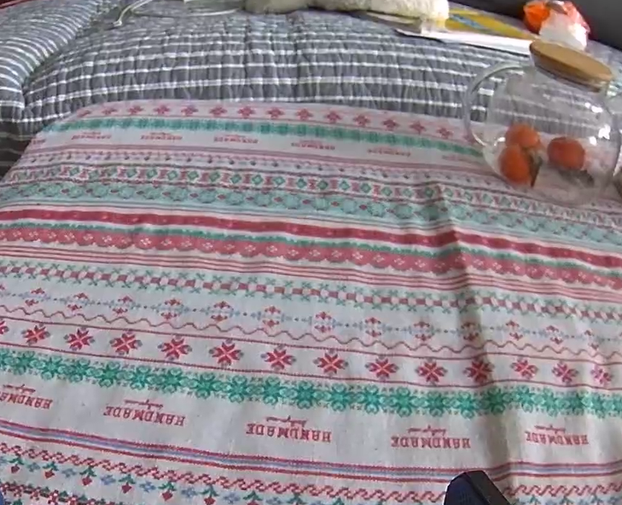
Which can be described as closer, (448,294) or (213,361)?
(213,361)

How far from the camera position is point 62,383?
0.235 meters

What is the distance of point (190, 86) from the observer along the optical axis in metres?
0.551

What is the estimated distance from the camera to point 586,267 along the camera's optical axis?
1.203 feet

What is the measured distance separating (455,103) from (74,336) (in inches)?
19.09

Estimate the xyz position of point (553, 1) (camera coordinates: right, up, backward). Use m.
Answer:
(0.478, 0.486, -0.810)

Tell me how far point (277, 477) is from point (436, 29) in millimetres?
617

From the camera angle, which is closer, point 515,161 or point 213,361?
point 213,361

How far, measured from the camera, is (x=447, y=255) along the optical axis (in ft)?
1.181

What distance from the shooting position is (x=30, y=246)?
12.85 inches

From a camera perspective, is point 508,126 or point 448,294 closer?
point 448,294

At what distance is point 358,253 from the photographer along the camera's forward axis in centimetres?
35.2

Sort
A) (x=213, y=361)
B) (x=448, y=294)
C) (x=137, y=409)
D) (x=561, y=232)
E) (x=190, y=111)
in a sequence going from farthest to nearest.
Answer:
(x=190, y=111) → (x=561, y=232) → (x=448, y=294) → (x=213, y=361) → (x=137, y=409)

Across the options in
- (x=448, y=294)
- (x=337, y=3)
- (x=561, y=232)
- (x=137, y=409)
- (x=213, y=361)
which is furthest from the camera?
(x=337, y=3)

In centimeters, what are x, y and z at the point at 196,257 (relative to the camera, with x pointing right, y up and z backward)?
(-7.6, -0.3, -33.2)

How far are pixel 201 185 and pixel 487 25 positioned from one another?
561mm

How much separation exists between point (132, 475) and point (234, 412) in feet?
0.196

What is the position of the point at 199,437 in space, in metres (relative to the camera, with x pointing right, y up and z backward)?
(-0.051, -0.086, -0.221)

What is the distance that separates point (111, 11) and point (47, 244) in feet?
2.077

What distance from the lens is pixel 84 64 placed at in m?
0.552

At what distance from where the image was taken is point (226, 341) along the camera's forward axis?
0.900 feet

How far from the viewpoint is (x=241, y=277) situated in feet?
1.054

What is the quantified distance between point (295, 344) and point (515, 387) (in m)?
0.127
